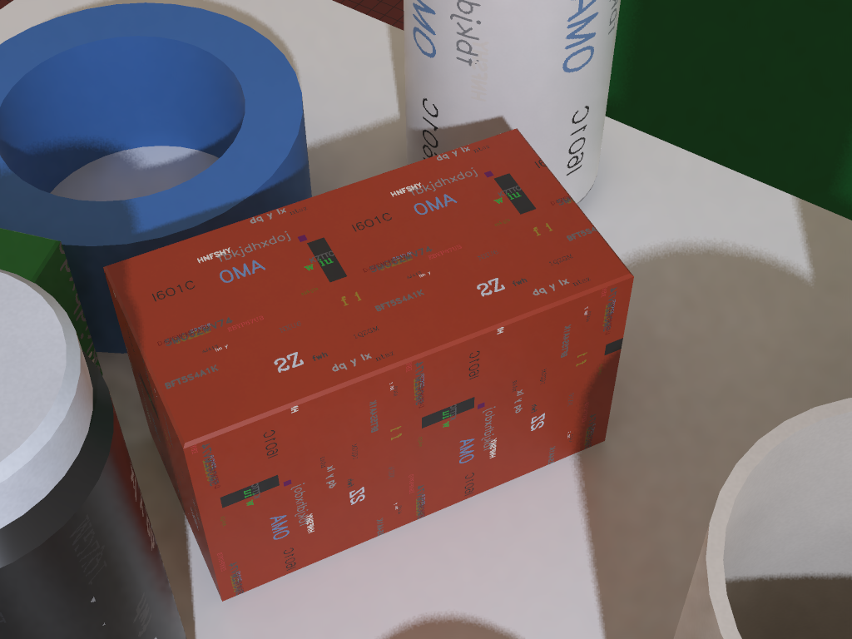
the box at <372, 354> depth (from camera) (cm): 30.9
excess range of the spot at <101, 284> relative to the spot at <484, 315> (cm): 6.2
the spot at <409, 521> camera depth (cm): 36.2
